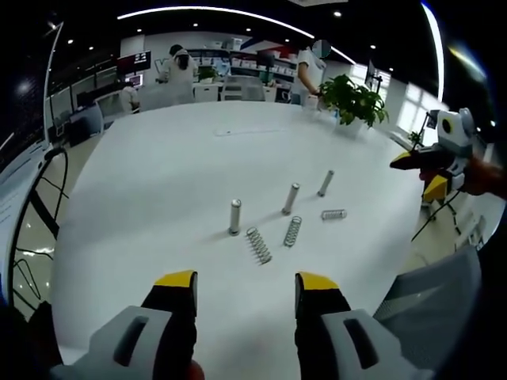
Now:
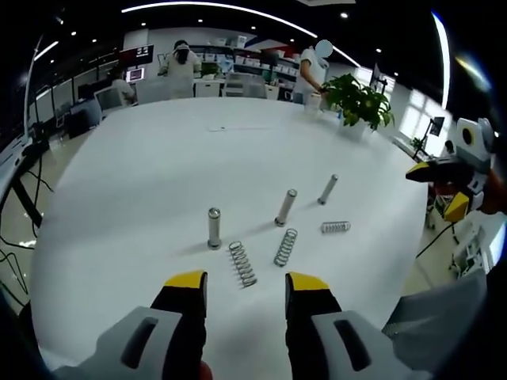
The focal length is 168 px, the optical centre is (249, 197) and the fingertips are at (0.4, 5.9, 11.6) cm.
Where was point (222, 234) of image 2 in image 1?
[241, 222]
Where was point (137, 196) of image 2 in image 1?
[152, 197]
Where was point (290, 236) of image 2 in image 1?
[295, 222]
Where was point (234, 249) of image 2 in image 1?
[251, 234]
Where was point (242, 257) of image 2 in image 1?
[258, 240]
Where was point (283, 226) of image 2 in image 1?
[289, 215]
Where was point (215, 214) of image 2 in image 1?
[237, 203]
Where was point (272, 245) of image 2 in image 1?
[281, 230]
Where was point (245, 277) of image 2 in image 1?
[261, 256]
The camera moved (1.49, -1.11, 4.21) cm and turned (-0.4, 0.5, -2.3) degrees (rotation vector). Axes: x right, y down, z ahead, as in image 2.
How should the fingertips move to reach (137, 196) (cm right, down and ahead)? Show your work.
Same point in image 1: (152, 197)
Lens distortion: too large to triangulate
Estimated depth: about 22.6 cm
Right of the camera: about -17.9 cm
Down from the camera: about -0.2 cm
Offset = (right, down, depth) - fingertips = (-17.9, -0.2, 22.6) - (0.4, 5.9, 11.6) = (-18.3, -6.1, 11.0) cm
Between the fingers? no
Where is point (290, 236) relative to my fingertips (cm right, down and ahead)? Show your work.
Same point in image 1: (295, 222)
Lens distortion: too large to triangulate
Estimated depth: about 20.9 cm
Right of the camera: about 5.3 cm
Down from the camera: about 5.0 cm
Offset = (right, down, depth) - fingertips = (5.3, 5.0, 20.9) - (0.4, 5.9, 11.6) = (4.9, -0.9, 9.3) cm
Between the fingers? no
